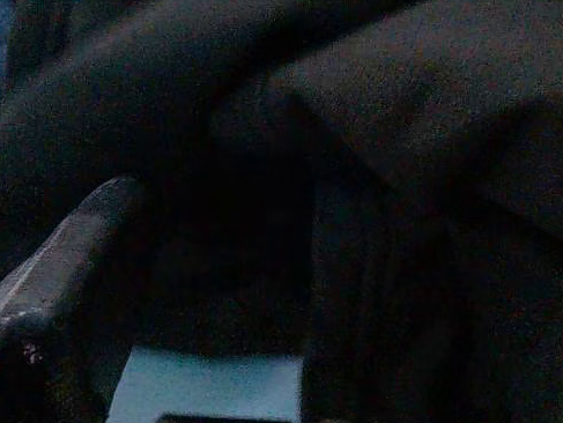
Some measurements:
The depth of the spot at pixel (254, 44) is 75mm.
The camera is separated from the spot at pixel (453, 106) by 63mm.
Straight-line distance, the spot at pixel (254, 44) to the spot at pixel (27, 220): 61mm.
